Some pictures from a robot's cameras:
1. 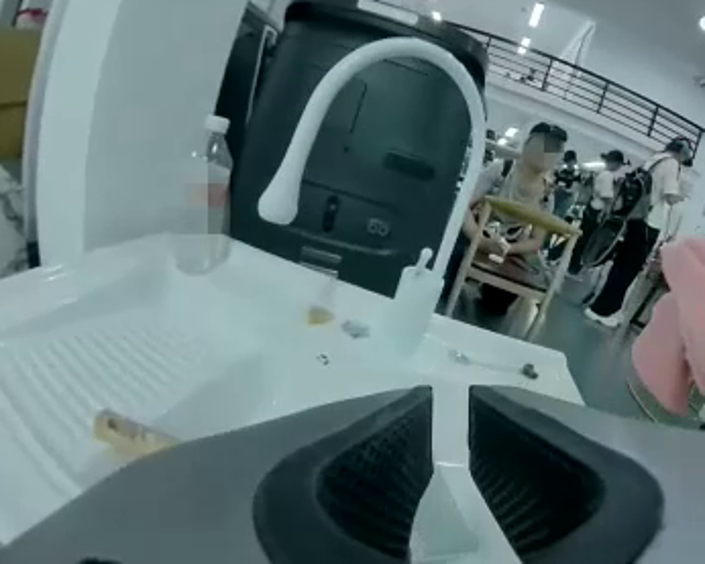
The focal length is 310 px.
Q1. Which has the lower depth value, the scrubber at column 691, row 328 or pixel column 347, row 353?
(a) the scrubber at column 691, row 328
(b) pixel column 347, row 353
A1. a

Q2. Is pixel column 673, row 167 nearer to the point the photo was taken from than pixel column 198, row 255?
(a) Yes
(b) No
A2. b

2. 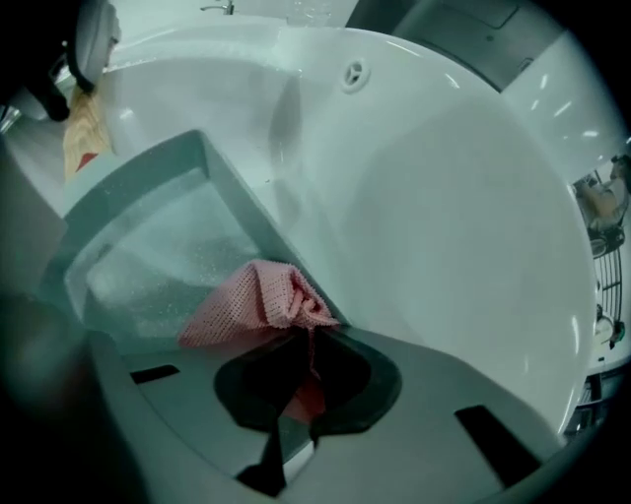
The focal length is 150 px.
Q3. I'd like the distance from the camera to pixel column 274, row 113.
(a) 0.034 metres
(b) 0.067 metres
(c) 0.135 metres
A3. c

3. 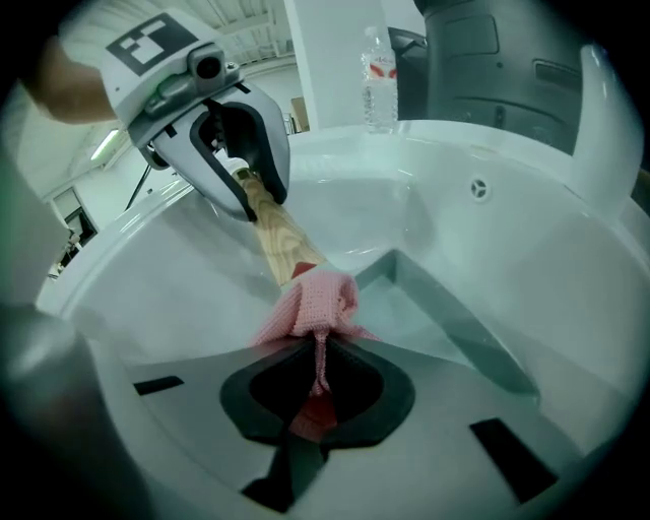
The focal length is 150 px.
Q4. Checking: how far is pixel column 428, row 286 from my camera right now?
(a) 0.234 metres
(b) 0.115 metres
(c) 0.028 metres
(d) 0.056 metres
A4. b

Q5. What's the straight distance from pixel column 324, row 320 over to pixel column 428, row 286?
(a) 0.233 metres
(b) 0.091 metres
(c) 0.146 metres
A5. b

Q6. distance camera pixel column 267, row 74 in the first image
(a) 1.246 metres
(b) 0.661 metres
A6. b

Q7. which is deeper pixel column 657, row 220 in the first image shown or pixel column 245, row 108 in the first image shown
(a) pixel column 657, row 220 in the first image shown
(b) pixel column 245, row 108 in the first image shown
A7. a

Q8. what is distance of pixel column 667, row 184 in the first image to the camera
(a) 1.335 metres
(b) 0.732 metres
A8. a

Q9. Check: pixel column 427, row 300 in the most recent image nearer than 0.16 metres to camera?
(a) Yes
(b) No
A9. a

